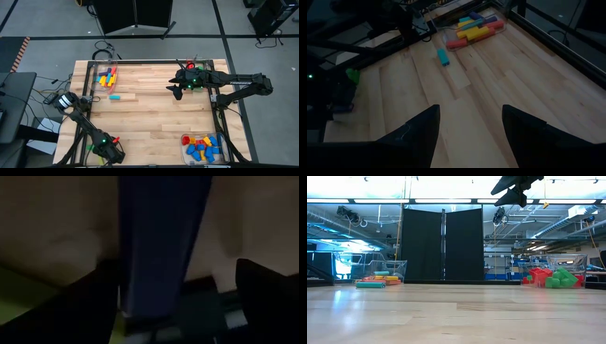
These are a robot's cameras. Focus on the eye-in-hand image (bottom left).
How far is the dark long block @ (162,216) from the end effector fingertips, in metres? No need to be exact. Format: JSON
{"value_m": 0.04}
